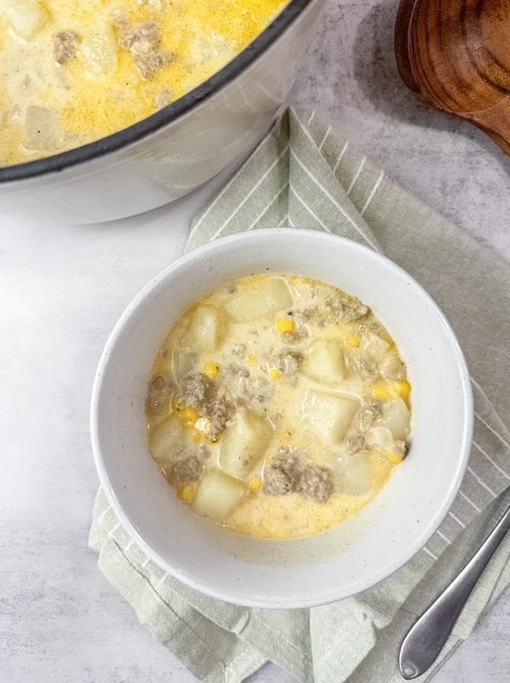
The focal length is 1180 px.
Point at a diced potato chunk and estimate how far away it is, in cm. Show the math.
Pixel: (244, 443)
Endpoints: (230, 474), (256, 413)
Span in the image = √((256 − 230)² + (474 − 413)²) = 66 px
Real span ≈ 2.7 cm
Distance = focal length × real span ÷ span in the image = 1180 × 2.7 ÷ 66 = 48.3 cm
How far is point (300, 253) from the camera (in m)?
0.471
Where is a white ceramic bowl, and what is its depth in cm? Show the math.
Pixel: (345, 542)
Endpoints: (111, 501), (463, 360)
Span in the image = √((463 − 111)² + (501 − 360)²) = 379 px
Real span ≈ 15.1 cm
Distance = focal length × real span ÷ span in the image = 1180 × 15.1 ÷ 379 = 47.0 cm
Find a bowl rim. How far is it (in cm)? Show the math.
Pixel: (295, 599)
Endpoints: (112, 333), (448, 509)
Span in the image = √((448 − 112)² + (509 − 333)²) = 379 px
Real span ≈ 14.6 cm
Distance = focal length × real span ÷ span in the image = 1180 × 14.6 ÷ 379 = 45.5 cm
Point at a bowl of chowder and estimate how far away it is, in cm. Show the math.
Pixel: (283, 417)
Endpoints: (116, 510), (449, 328)
Span in the image = √((449 − 116)² + (510 − 328)²) = 379 px
Real span ≈ 15.6 cm
Distance = focal length × real span ÷ span in the image = 1180 × 15.6 ÷ 379 = 48.6 cm
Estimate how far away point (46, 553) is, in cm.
54.2
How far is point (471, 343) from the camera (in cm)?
52.1
